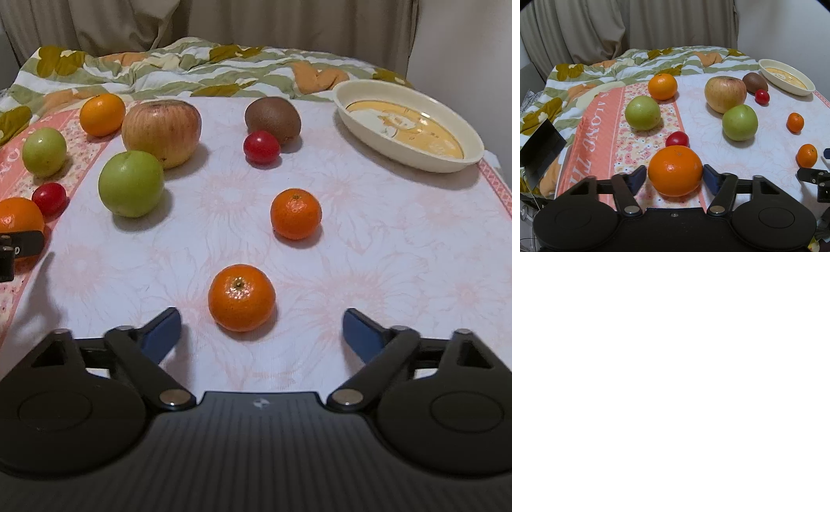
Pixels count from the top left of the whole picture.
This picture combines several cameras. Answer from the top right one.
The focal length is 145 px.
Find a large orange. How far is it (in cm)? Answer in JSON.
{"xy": [675, 165], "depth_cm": 13.4}
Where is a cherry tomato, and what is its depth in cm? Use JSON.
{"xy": [677, 139], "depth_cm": 18.6}
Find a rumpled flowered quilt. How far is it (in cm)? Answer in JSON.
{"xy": [617, 64], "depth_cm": 89.0}
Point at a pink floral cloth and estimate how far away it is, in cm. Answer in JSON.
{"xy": [743, 155], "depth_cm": 18.4}
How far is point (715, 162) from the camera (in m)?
0.18
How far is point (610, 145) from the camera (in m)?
0.22
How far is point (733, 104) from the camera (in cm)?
20.9
